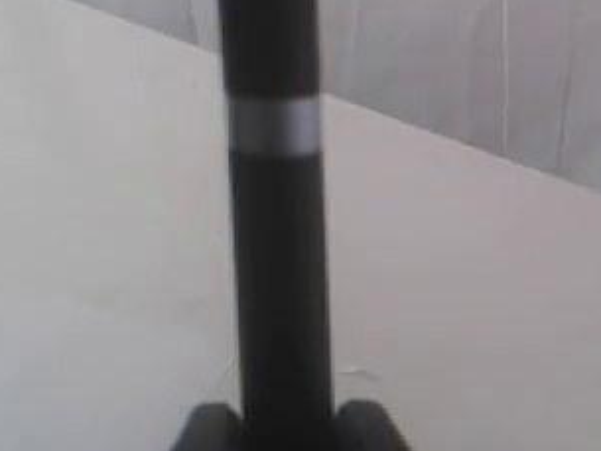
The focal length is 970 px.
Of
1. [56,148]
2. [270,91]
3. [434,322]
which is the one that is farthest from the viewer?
[56,148]

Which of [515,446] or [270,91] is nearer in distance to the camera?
[270,91]

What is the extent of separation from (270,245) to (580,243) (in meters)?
0.471

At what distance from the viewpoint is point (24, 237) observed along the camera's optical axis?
58.3cm

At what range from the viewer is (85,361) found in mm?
484

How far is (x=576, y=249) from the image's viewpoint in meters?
0.531

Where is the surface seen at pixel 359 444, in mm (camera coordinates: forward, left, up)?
(103, -6, -23)

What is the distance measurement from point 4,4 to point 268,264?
0.933m

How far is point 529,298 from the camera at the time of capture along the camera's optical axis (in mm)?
498

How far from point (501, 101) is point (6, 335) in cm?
40.1

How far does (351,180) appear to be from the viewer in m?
0.611

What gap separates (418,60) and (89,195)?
0.964 ft

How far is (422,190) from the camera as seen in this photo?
1.946 ft

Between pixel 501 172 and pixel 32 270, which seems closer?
pixel 32 270

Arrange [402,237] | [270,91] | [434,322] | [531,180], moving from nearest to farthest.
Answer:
[270,91] → [434,322] → [402,237] → [531,180]

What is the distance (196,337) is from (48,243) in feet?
0.453

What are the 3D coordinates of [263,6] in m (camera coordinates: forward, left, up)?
(0.087, 0.003, 0.020)

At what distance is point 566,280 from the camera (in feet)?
1.667

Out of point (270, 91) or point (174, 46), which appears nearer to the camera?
point (270, 91)

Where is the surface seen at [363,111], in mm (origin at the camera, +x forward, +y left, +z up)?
(690, -45, 81)

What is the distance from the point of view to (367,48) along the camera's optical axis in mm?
805

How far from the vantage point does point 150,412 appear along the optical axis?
0.450 metres

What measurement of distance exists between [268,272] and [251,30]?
23 millimetres
